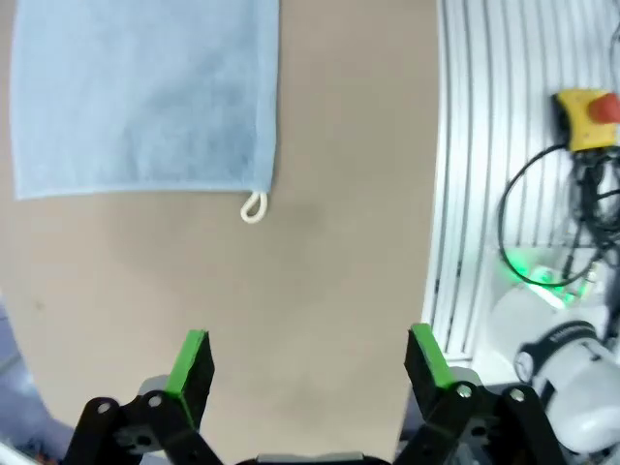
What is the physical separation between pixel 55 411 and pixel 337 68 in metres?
0.693

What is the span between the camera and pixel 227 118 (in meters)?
0.296

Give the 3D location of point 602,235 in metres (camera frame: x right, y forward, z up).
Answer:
(0.438, 0.392, 0.004)

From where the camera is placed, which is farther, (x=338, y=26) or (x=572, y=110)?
(x=572, y=110)

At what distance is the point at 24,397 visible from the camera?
1.890 m

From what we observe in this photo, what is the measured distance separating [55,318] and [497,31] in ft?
2.337

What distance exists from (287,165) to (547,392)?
1.223 ft

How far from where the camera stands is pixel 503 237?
0.439m

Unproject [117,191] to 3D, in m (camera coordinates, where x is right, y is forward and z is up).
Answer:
(-0.197, 0.325, 0.049)

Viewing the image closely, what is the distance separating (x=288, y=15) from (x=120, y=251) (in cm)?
29.1

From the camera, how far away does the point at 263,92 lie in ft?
0.940

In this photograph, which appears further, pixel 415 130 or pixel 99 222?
pixel 99 222

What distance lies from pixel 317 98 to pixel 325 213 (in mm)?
102

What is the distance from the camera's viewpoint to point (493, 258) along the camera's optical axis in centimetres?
45.1

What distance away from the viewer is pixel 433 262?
0.462m

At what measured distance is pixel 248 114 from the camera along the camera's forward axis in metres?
0.293

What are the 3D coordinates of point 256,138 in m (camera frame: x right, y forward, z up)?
(-0.046, 0.299, 0.089)

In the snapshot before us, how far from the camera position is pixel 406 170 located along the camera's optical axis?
296 millimetres

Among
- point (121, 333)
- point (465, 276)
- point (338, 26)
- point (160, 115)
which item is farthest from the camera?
point (465, 276)

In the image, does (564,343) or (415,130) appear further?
(564,343)

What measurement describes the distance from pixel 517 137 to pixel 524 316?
240mm

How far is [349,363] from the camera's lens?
0.359 m

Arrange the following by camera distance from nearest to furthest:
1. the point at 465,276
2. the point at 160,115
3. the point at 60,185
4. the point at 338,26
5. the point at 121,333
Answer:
the point at 338,26 → the point at 160,115 → the point at 60,185 → the point at 121,333 → the point at 465,276
